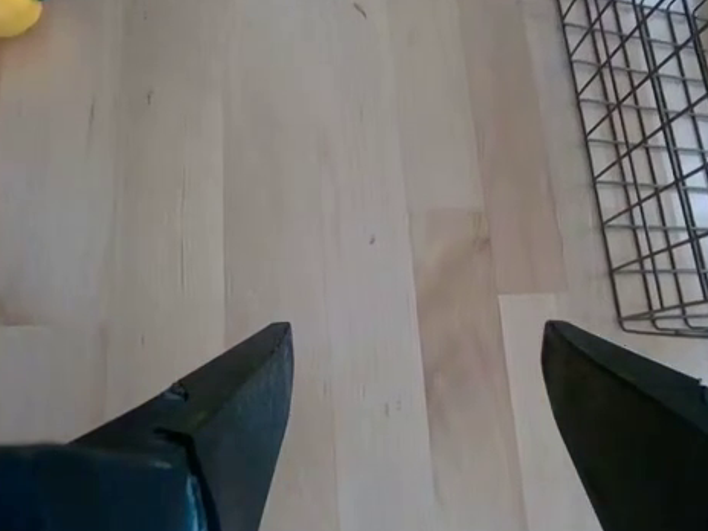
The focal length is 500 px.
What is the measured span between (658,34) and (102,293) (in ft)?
1.317

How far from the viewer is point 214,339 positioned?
21.8cm

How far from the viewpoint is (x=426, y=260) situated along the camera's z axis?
0.256 m

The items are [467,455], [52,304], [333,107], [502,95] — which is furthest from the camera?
[502,95]

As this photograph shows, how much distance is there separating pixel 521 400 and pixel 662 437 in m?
0.193

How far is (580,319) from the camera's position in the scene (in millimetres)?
274

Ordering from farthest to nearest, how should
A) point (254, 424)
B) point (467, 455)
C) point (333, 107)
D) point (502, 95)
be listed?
point (502, 95) → point (333, 107) → point (467, 455) → point (254, 424)

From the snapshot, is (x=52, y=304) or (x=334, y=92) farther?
(x=334, y=92)

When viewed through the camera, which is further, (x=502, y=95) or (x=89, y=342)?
(x=502, y=95)

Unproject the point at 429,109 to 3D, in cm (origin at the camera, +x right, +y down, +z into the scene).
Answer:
(4.3, -8.9, 28.1)

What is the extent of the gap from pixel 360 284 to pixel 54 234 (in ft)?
0.443

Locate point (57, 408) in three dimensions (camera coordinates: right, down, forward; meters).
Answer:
(-0.115, 0.056, 0.195)

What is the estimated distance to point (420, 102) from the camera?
0.280 meters

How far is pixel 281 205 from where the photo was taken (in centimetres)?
24.2

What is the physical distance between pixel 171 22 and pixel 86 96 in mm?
59

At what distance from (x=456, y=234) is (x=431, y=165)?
0.041 metres

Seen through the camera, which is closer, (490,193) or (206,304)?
(206,304)

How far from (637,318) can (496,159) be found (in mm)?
123

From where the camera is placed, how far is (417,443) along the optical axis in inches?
9.08

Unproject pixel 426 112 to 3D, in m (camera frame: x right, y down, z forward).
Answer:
(0.041, -0.087, 0.280)

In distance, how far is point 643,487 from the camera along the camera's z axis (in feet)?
0.238

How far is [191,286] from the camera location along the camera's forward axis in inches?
8.69

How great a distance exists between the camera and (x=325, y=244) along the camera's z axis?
0.243 metres
